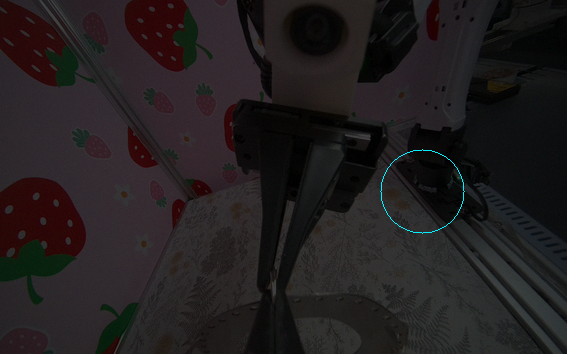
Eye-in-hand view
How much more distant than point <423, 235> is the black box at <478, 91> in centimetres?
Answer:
It's 23.4 cm farther away.
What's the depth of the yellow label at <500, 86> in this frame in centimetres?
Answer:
Roughly 60.5 cm from the viewpoint.
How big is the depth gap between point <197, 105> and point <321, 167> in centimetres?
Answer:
Just about 54.3 cm.
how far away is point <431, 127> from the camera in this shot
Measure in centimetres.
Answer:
Roughly 36.8 cm.
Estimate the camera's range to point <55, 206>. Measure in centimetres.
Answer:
Maybe 42.3 cm.
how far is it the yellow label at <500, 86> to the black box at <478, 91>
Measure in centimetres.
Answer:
That's roughly 4.8 cm.
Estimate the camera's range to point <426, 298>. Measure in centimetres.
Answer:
About 31.8 cm.
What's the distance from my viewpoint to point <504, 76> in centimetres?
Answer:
Estimated at 65.0 cm.
